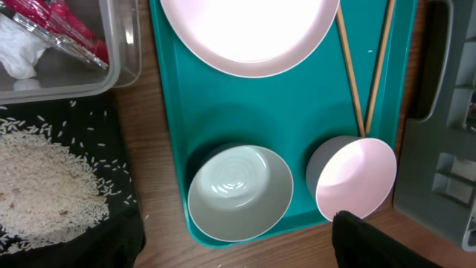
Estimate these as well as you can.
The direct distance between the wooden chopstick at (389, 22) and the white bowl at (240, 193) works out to 280 millimetres.
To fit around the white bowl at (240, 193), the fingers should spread 119 millimetres.
